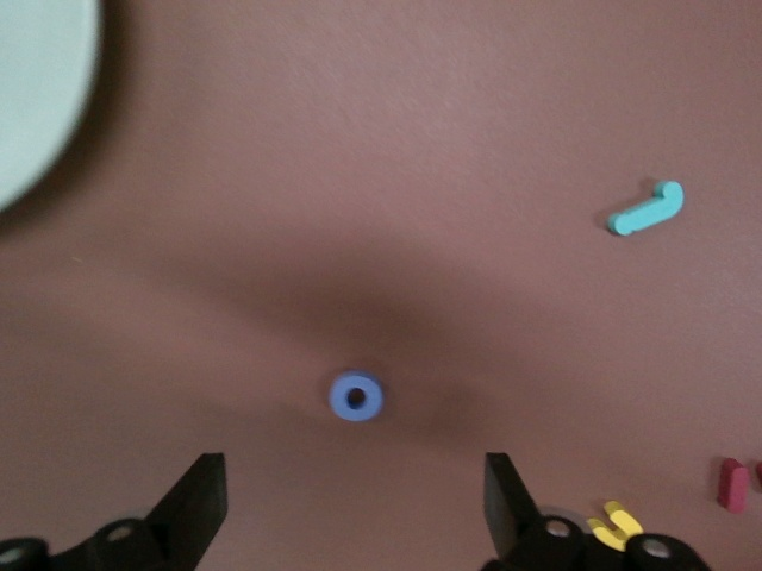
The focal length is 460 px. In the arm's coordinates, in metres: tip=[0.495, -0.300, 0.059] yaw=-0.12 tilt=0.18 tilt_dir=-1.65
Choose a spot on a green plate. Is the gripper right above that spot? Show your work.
Green plate: at (49, 36)
Spot straight below the gripper: (362, 387)
Gap right in the image: about -0.118 m
Gap up in the image: about 0.155 m
Image right, in the arm's axes = (cos(yaw), sin(yaw)) = (cos(-0.12), sin(-0.12)) = (0.993, -0.120)
Image up, in the arm's axes = (-sin(yaw), cos(yaw)) = (0.120, 0.993)
Move = gap right * image right + gap up * image up = -0.118 * (0.993, -0.120) + 0.155 * (0.120, 0.993) = (-0.099, 0.168) m
Target = tip + move = (0.495, -0.300) + (-0.099, 0.168) = (0.396, -0.132) m
Length of the move = sqrt((-0.099)^2 + 0.168^2) = 0.195 m
Lined up (within 0.02 m)? 0.195 >= 0.02, so no
